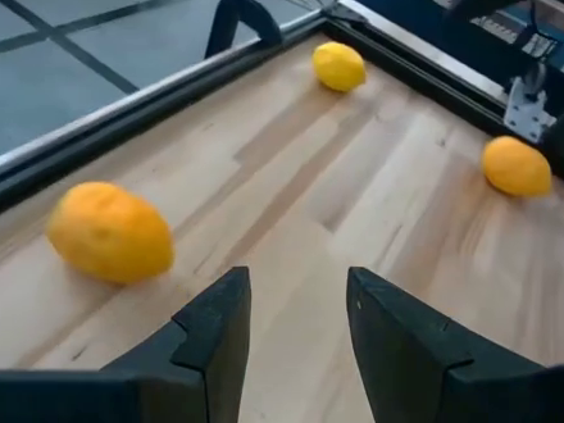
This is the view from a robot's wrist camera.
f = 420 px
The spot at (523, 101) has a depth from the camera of 62 centimetres.
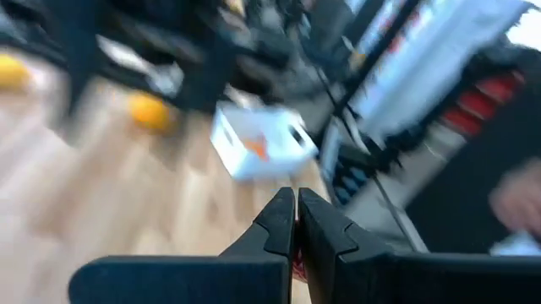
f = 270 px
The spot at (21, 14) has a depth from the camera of 18 centimetres.
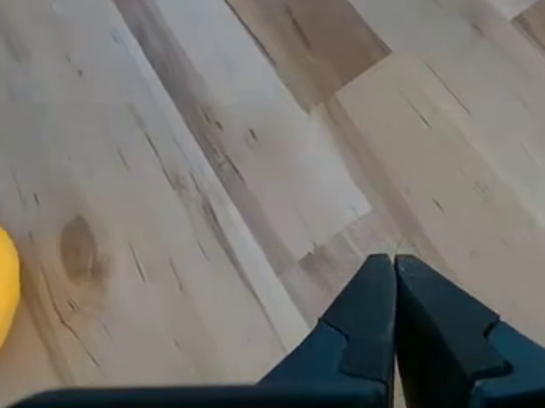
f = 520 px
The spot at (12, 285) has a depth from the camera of 22 centimetres.
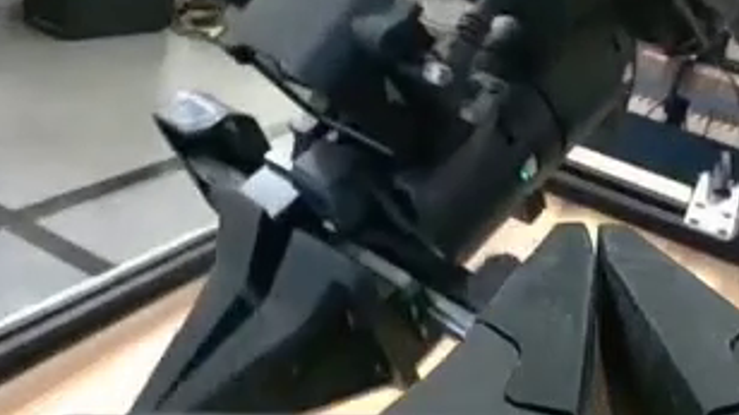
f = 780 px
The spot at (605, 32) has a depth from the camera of 26 centimetres.
